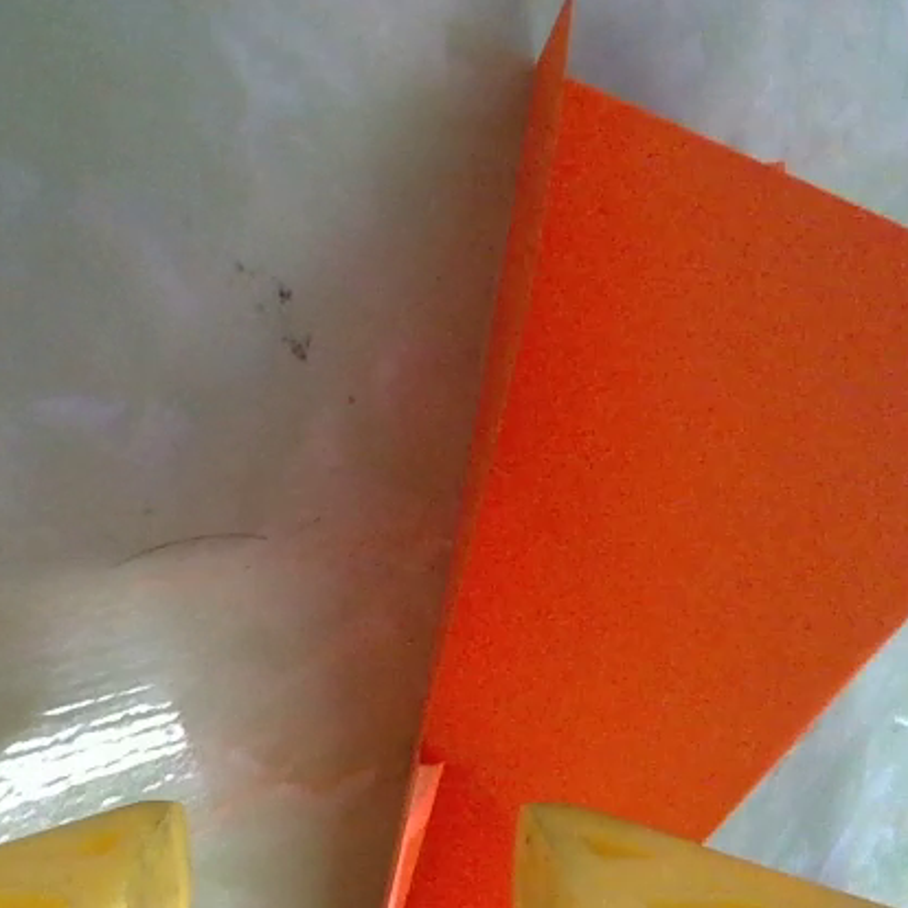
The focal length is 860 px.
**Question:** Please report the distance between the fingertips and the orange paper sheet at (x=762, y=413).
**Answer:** 0.067 m

